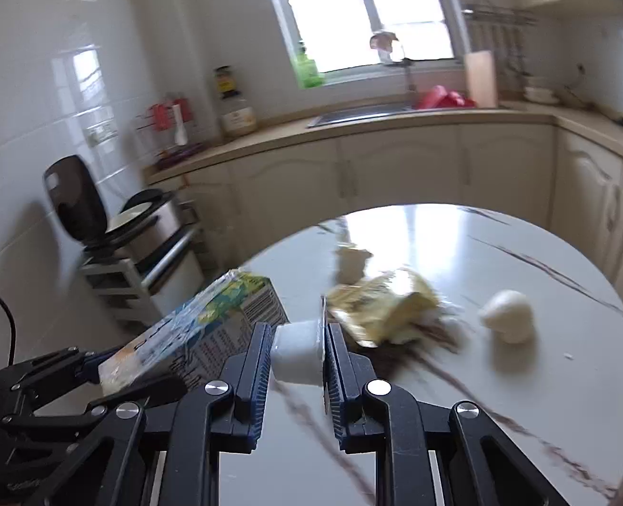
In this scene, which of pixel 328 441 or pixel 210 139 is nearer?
pixel 328 441

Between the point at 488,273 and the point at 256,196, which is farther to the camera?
the point at 256,196

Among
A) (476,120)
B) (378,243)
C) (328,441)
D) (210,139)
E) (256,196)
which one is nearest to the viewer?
(328,441)

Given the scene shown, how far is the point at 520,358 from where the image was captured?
0.23m

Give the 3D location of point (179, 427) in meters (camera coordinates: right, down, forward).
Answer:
(-0.033, 0.044, 0.058)

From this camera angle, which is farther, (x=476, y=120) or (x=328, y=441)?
(x=476, y=120)

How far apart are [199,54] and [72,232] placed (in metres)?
1.24

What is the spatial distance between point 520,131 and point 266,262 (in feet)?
3.54

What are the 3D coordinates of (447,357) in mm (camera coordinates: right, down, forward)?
(139, 104, 260)

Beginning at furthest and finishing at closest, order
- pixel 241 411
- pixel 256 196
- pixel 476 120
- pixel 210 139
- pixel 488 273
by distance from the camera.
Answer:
pixel 210 139
pixel 256 196
pixel 476 120
pixel 488 273
pixel 241 411

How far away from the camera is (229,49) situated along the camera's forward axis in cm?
136.4

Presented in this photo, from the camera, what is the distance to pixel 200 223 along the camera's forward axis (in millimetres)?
1175

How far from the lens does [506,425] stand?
0.18 meters

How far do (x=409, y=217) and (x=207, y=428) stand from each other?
508 millimetres

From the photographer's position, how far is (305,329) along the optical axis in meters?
0.11

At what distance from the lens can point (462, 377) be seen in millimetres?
237

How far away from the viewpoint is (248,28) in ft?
4.24

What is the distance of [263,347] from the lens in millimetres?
103

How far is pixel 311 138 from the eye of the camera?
1033mm

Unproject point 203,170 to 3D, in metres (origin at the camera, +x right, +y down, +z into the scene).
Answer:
(-0.461, -0.361, 1.168)

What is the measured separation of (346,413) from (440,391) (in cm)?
21.0

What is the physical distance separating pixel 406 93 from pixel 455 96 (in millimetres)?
371

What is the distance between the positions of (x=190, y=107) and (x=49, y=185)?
3.256 feet
